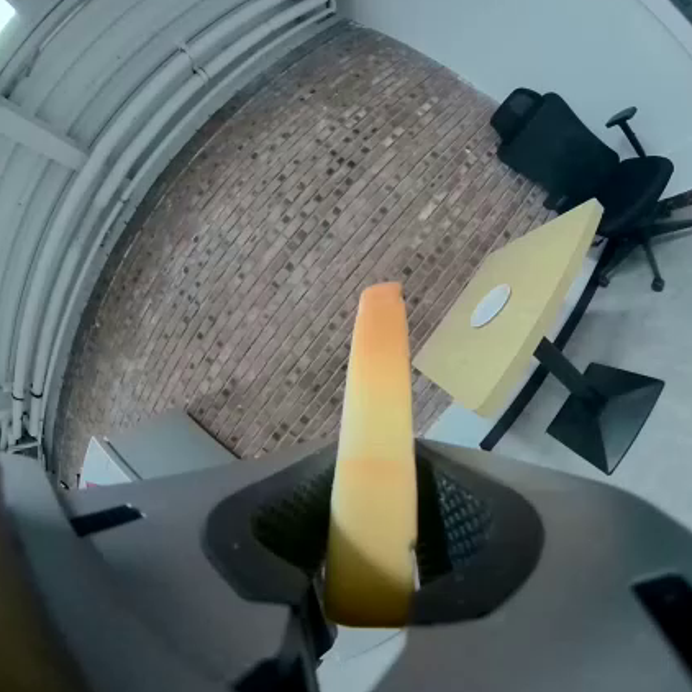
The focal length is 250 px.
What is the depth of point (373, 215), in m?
1.268
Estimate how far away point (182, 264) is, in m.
1.226
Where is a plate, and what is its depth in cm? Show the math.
Position in the image: (494, 302)
Edge pixels: (471, 325), (509, 286)
Apparent size = √((509 − 471)² + (325 − 286)²) = 54 px
Physical size ≈ 16.3 cm
Depth = focal length × physical size / apparent size = 250 × 16.3 / 54 = 75.5 cm
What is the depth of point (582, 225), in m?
0.495
